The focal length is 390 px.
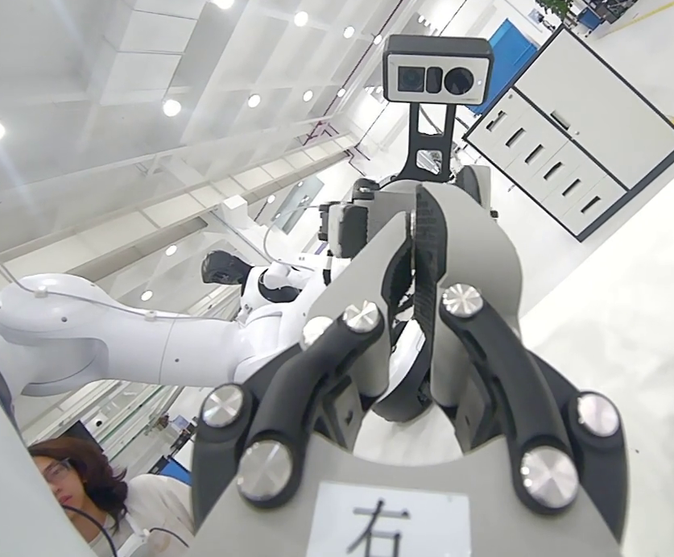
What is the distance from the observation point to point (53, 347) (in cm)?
50.5

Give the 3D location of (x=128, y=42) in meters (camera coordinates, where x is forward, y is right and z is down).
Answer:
(3.073, -1.770, -1.957)

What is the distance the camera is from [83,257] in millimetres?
4184

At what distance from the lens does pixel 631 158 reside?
5.374 ft

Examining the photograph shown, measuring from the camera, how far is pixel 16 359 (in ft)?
1.578

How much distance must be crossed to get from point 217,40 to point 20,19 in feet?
5.786

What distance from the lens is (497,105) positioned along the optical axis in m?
1.770

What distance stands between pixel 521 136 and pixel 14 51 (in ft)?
11.733

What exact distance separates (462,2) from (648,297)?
6635 millimetres

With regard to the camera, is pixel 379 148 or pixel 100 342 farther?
pixel 379 148

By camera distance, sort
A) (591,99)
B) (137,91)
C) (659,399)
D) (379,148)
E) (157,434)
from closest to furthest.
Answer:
(659,399) < (591,99) < (137,91) < (157,434) < (379,148)

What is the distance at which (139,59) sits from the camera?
3.275 m

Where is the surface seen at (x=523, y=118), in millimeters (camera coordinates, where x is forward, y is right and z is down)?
(1753, 956, -814)

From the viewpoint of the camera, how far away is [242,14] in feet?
12.249

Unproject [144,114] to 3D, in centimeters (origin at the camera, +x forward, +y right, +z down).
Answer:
(391.5, -197.9, -167.8)

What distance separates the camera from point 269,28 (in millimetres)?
4214

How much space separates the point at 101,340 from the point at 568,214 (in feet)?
7.037

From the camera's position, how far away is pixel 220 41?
3.838 meters

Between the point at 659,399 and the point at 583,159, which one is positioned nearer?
the point at 659,399

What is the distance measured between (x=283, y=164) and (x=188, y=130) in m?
1.780

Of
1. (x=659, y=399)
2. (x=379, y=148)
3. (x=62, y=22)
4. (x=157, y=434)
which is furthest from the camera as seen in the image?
(x=379, y=148)

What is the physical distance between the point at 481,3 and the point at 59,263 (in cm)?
653.5

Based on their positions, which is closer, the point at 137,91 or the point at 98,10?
the point at 98,10
